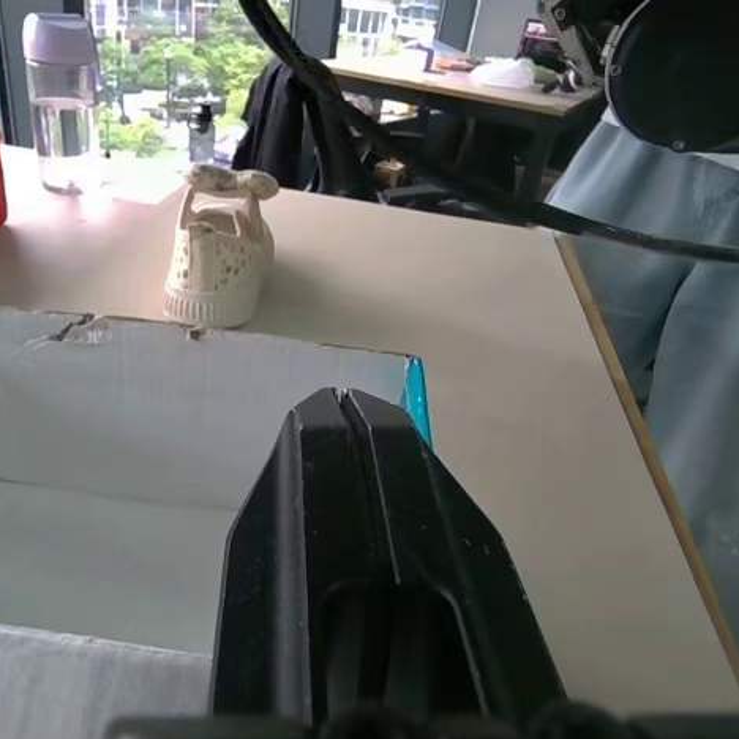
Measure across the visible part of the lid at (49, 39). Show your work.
Actual size ≈ 6.4 cm
Edges: (22, 39), (93, 39)
Apparent size = 93 - 22 = 71 px
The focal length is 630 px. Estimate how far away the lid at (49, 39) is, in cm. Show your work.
Depth = focal length · actual size / apparent size = 630 · 6.4 / 71 = 56.8 cm
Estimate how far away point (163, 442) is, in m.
0.25
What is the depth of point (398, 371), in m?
0.22
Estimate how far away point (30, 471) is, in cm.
26.3
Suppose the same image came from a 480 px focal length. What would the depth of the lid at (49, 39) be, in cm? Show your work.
Depth = focal length · actual size / apparent size = 480 · 6.4 / 71 = 43.3 cm
